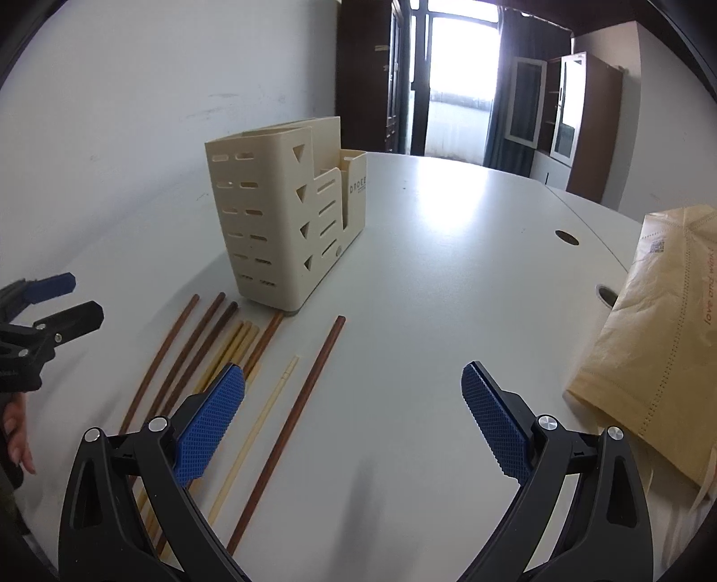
Can you tell how far the point at column 488, row 164 is from the camera in centimetres?
245.3 centimetres.
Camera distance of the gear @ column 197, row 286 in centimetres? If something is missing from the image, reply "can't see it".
can't see it
Give the pixel coordinates of a thin pale chopstick. If something is missing from the image, reply "can't see it".
column 253, row 435
Checking: how far is the point at column 211, row 270 from my camera right now in centimetres?
31.7 centimetres.
